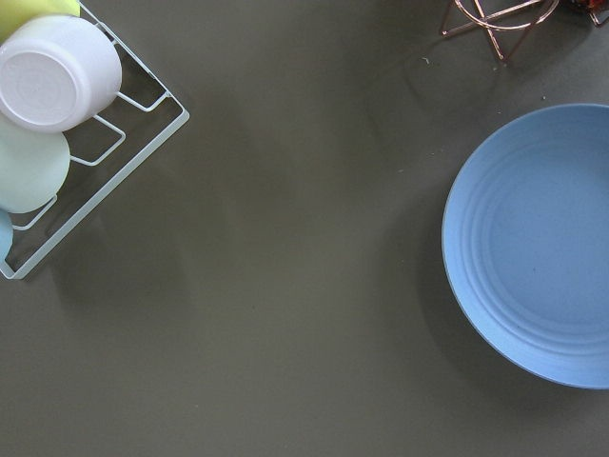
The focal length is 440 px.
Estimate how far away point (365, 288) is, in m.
0.386
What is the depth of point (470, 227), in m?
0.372
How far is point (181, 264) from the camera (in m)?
0.405
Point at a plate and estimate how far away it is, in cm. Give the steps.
Position in the image: (525, 224)
Opposite edges: (525, 115), (525, 368)
Apparent span = 368 - 115 = 253 px
Actual span ≈ 20.3 cm
Depth = focal length · actual span / apparent span = 440 · 20.3 / 253 = 35.3 cm
